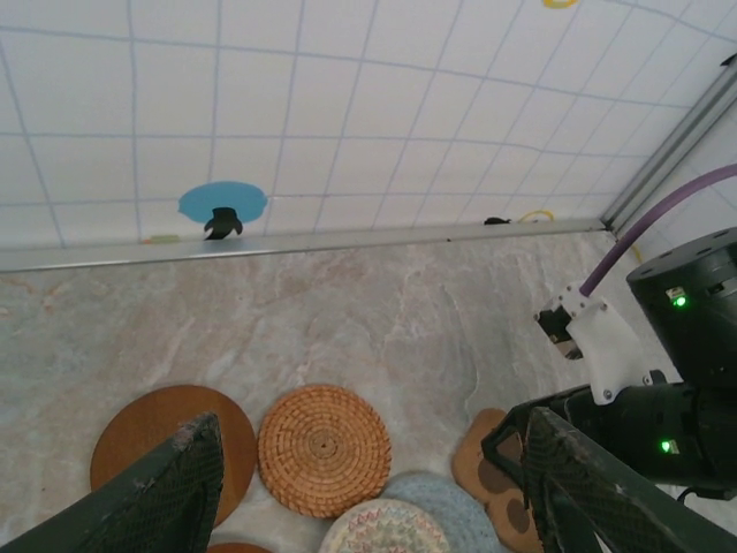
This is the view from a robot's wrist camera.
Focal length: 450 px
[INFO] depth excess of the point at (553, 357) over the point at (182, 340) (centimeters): 10.4
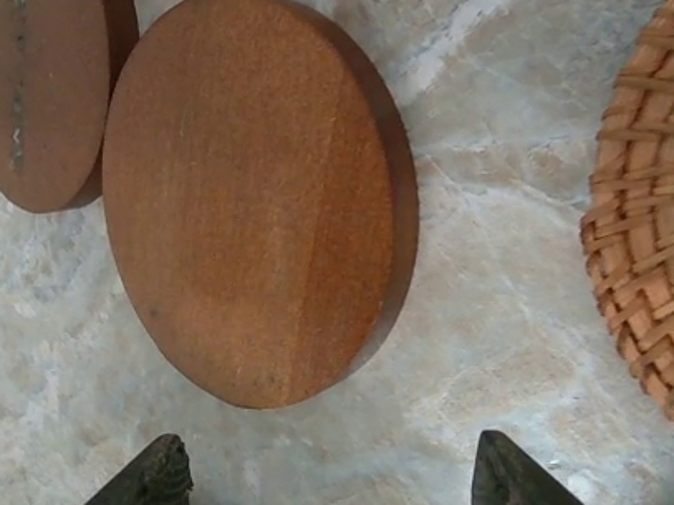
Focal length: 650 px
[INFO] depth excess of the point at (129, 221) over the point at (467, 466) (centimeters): 4.6
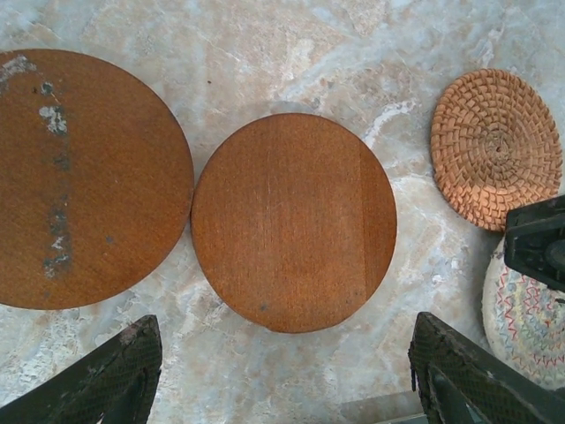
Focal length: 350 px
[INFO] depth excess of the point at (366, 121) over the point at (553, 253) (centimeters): 8.0
